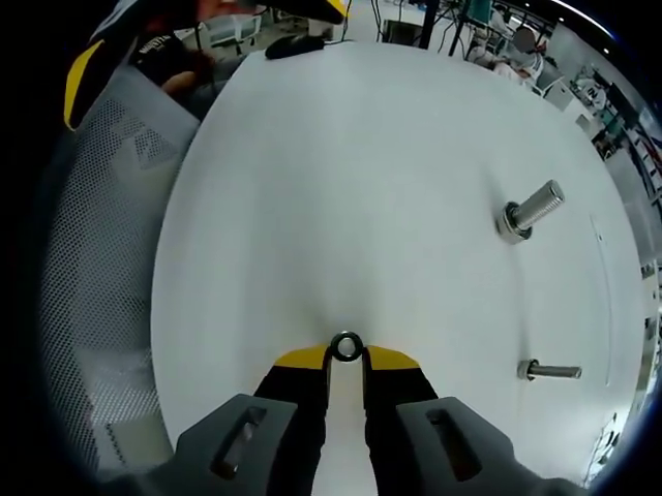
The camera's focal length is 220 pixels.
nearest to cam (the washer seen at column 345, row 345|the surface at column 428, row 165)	The washer seen at column 345, row 345.
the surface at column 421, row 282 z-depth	13.4 cm.
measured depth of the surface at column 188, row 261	13.8 cm.
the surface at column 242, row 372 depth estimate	11.4 cm.
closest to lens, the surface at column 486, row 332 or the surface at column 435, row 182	The surface at column 486, row 332.
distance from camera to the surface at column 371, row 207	15.2 cm.
